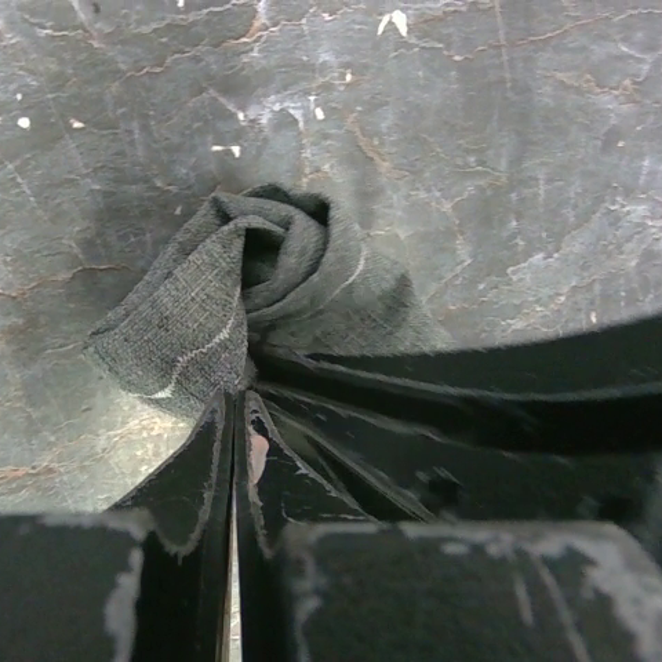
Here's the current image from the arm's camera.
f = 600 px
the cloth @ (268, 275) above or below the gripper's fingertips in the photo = above
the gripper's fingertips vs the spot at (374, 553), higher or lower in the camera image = higher
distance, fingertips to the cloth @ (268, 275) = 3 centimeters
